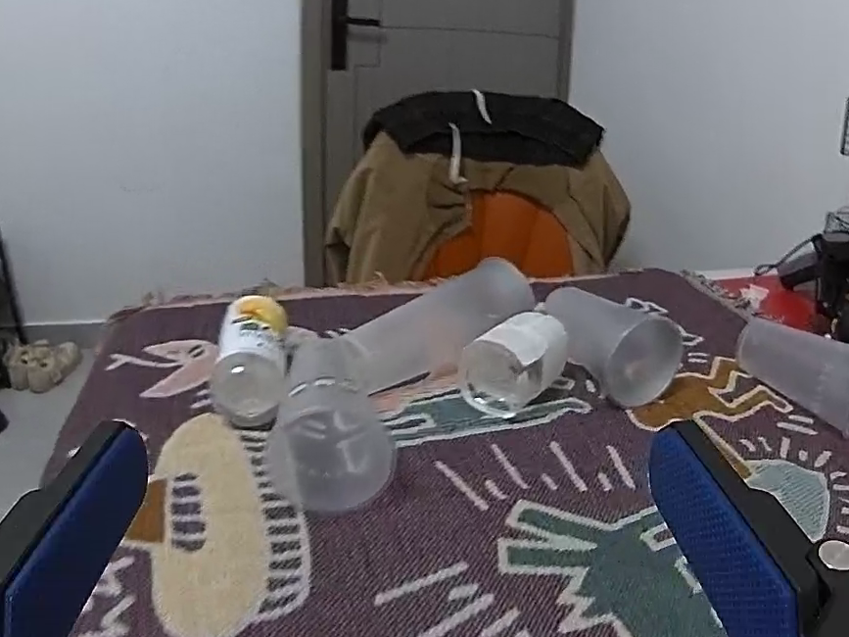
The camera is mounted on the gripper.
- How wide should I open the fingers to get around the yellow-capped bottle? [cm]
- 5.8 centimetres
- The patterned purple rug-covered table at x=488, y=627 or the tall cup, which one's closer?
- The patterned purple rug-covered table
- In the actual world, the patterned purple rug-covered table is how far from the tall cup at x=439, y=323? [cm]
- 29.0 centimetres
